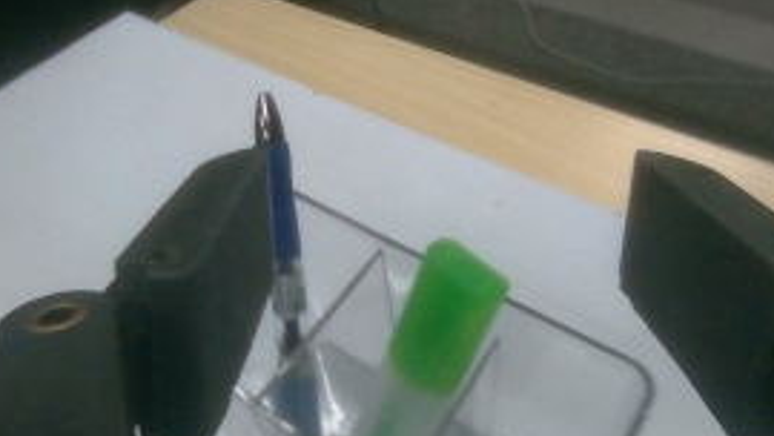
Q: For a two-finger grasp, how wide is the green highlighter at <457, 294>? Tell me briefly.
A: About 0.02 metres, judging by the image.
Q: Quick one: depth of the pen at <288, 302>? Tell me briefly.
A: About 0.20 metres from the camera.
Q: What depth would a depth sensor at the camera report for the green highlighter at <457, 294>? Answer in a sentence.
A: I'd estimate 0.16 metres.
